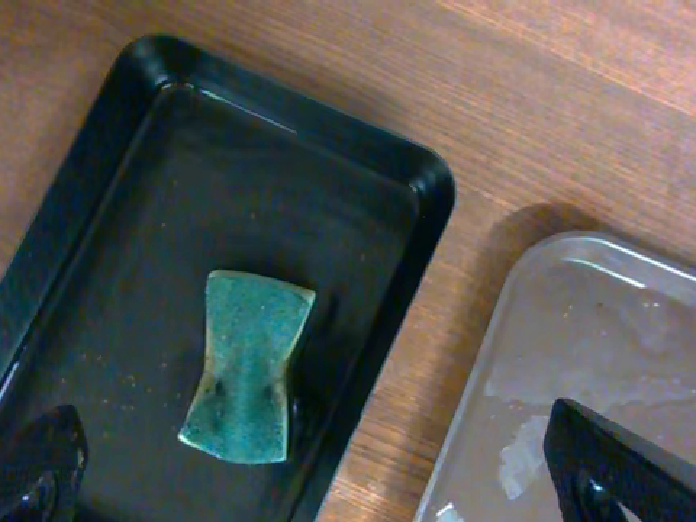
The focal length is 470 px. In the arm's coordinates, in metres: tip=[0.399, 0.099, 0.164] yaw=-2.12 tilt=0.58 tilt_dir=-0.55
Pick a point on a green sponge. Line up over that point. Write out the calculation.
Green sponge: pixel (245, 367)
Going straight down, the gripper lands at: (315, 361)
Error right in the picture ≈ -0.034 m
Error up in the picture ≈ -0.001 m
Picture right, in the arm's axes = (cos(yaw), sin(yaw)) = (cos(-2.12), sin(-2.12)) = (-0.522, -0.853)
Picture up, in the arm's axes = (-sin(yaw), cos(yaw)) = (0.853, -0.522)
Move = error right * picture right + error up * picture up = -0.034 * (-0.522, -0.853) + (-0.001) * (0.853, -0.522) = (0.017, 0.030) m
New position = tip + move = (0.399, 0.099) + (0.017, 0.030) = (0.416, 0.129) m
Distance to move = sqrt(0.017^2 + 0.030^2) = 0.034 m
Already lined up (within 0.02 m)? 0.034 >= 0.02, so no
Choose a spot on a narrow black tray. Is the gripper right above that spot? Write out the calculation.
Narrow black tray: pixel (42, 261)
Going straight down, the gripper lands at: (315, 361)
Error right in the picture ≈ -0.147 m
Error up in the picture ≈ 0.052 m
Picture right, in the arm's axes = (cos(yaw), sin(yaw)) = (cos(-2.12), sin(-2.12)) = (-0.522, -0.853)
Picture up, in the arm's axes = (-sin(yaw), cos(yaw)) = (0.853, -0.522)
Move = error right * picture right + error up * picture up = -0.147 * (-0.522, -0.853) + 0.052 * (0.853, -0.522) = (0.121, 0.098) m
New position = tip + move = (0.399, 0.099) + (0.121, 0.098) = (0.520, 0.197) m
Distance to move = sqrt(0.121^2 + 0.098^2) = 0.156 m
Lined up (within 0.02 m)? 0.156 >= 0.02, so no
